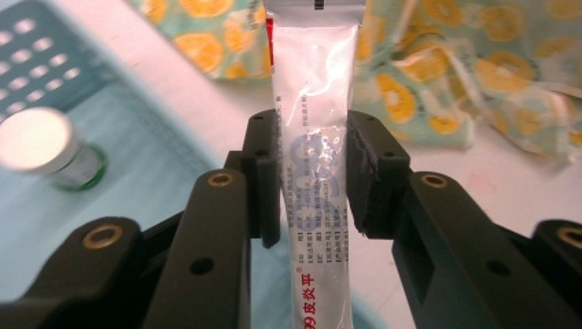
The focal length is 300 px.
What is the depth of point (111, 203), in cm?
22.2
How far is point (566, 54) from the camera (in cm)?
30.5
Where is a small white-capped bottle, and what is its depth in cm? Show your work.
Pixel: (43, 147)
Edge pixels: (43, 173), (64, 115)
Span in pixels = sqrt((64 - 43)^2 + (173 - 115)^2) = 62 px
Real span ≈ 3.7 cm
Distance = focal length * real span / span in pixels = 300 * 3.7 / 62 = 17.9 cm
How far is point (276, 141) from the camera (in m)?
0.09
